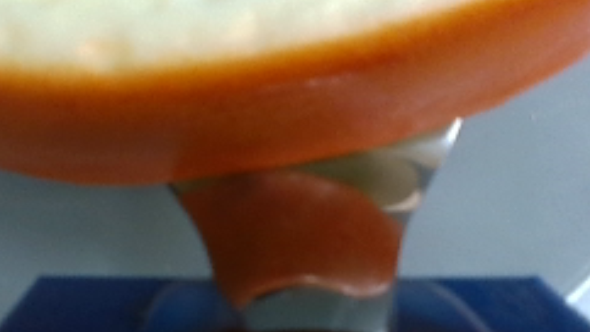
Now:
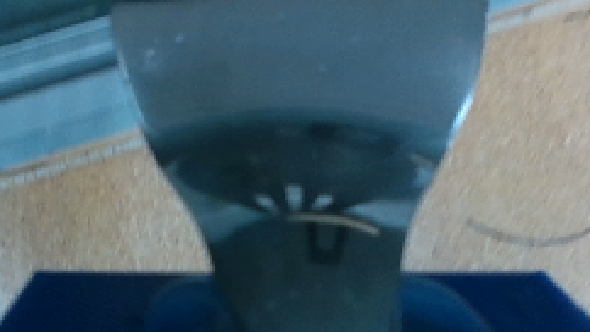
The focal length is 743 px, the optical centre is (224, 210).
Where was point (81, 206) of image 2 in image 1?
out of view
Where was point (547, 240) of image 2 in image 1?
out of view
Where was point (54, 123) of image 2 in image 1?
out of view
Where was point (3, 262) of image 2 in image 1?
out of view
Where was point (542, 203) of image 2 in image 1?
out of view
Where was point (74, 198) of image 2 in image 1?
out of view
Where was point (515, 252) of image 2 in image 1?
out of view
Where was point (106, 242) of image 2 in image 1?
out of view
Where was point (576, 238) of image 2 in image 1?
out of view
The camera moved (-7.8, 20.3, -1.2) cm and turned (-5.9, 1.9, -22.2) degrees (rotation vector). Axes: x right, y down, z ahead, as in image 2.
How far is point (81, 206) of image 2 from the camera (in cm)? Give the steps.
In image 1: out of view, so can't triangulate
Estimated depth ≈ 34.0 cm
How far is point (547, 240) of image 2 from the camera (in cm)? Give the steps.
In image 1: out of view, so can't triangulate
Estimated depth ≈ 35.6 cm
